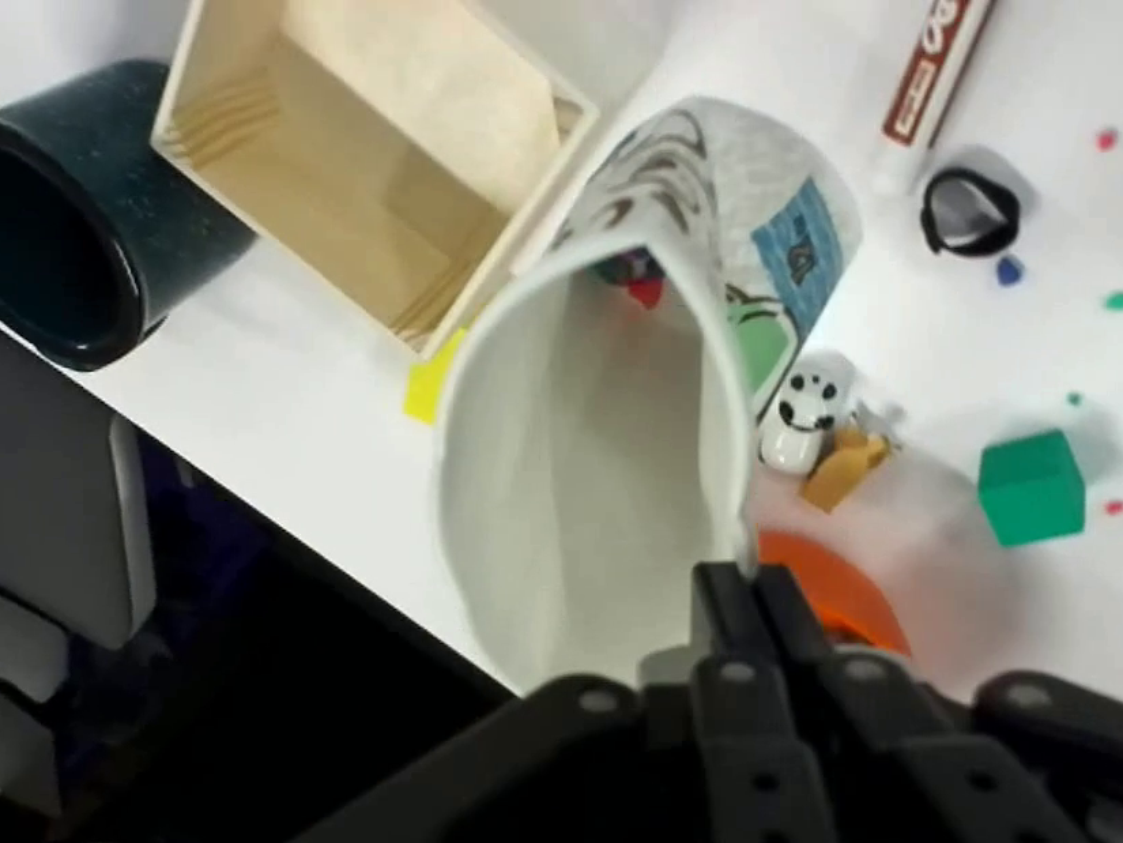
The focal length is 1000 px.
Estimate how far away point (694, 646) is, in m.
0.15
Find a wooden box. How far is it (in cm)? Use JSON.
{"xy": [383, 120], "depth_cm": 40.0}
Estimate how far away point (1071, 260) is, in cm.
34.1
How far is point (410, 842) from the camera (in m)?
0.10
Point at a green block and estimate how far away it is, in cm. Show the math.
Pixel: (1031, 478)
Edges: (1018, 440), (1044, 539)
Span in pixels = sqrt((1044 - 1018)**2 + (539 - 440)**2) = 102 px
Physical span ~ 3.9 cm
Depth = focal length * physical span / span in pixels = 1000 * 3.9 / 102 = 38.2 cm
